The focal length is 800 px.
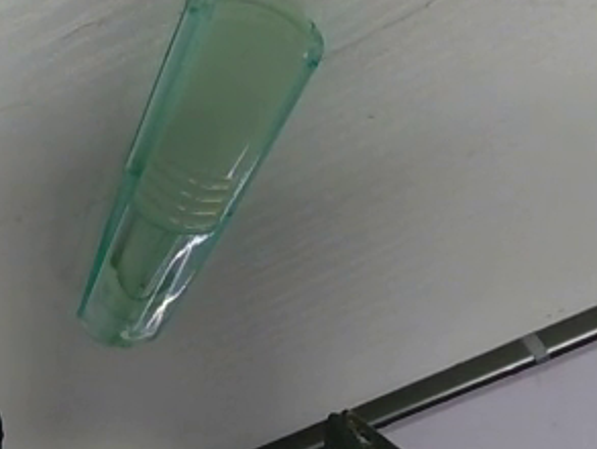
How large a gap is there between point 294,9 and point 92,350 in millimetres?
93

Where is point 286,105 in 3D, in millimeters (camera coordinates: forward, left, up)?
(159, 3, 22)

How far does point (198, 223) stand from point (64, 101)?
0.037m

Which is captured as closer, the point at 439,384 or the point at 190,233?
the point at 190,233

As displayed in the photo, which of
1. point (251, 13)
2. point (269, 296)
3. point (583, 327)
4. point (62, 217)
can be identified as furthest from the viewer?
point (583, 327)

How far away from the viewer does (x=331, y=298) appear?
199mm

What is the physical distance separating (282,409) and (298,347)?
0.021m

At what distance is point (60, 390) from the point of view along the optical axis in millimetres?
197

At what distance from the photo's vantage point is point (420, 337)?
210mm

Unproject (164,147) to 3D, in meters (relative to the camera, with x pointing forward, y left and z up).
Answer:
(0.159, 0.027, 0.015)

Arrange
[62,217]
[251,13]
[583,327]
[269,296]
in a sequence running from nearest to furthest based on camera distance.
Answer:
1. [251,13]
2. [62,217]
3. [269,296]
4. [583,327]

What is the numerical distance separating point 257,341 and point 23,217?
6.6 cm

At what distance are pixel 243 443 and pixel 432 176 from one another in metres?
0.089

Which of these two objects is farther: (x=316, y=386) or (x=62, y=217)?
(x=316, y=386)

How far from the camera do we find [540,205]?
0.197m

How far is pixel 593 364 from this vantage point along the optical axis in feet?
0.724

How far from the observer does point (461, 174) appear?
0.620ft

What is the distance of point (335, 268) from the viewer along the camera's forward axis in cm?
19.5

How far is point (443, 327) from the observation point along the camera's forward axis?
21.0cm

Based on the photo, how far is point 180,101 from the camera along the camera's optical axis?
15.4 cm

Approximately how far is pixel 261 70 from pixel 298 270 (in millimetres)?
56

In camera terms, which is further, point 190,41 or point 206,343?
point 206,343

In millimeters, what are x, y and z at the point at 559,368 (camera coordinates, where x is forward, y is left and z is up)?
(220, -69, -39)
